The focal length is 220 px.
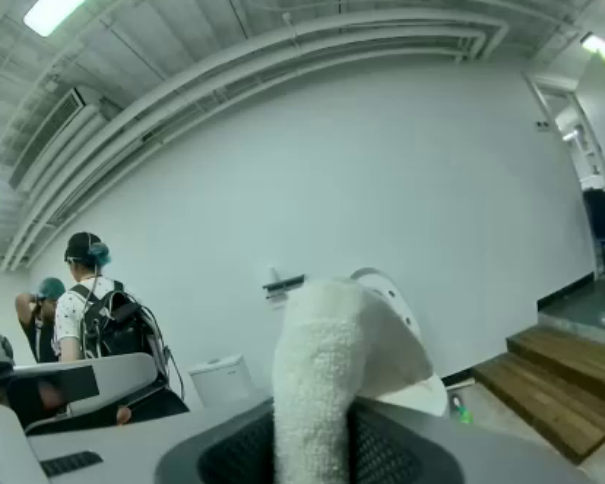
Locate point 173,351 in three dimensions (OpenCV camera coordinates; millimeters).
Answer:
(-1101, 871, 1544)

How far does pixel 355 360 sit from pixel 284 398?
0.112 ft

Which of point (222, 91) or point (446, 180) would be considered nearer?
point (446, 180)

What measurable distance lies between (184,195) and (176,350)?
4.163 ft

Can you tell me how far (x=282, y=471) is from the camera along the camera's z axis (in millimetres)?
60

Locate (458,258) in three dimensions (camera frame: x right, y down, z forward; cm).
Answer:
(106.1, 7.2, 131.9)

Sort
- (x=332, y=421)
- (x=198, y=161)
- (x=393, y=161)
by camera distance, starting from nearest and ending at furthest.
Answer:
1. (x=332, y=421)
2. (x=393, y=161)
3. (x=198, y=161)

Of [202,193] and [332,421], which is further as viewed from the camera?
[202,193]

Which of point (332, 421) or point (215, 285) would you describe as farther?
point (215, 285)

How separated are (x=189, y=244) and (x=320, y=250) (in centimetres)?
101.2

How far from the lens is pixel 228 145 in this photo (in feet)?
5.565

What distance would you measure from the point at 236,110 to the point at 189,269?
134.7cm

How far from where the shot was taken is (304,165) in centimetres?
157.3

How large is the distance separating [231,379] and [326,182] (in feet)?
4.635

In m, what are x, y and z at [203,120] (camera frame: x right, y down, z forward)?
(-0.838, -1.069, 1.780)

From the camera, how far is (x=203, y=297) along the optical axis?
1.553 m

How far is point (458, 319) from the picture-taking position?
1254 millimetres

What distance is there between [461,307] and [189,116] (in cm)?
258.7

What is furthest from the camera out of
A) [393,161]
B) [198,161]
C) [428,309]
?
[198,161]

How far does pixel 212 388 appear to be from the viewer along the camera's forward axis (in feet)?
3.623

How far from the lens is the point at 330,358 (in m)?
0.078

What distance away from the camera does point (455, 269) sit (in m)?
1.311

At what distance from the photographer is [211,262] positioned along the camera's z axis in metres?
1.577
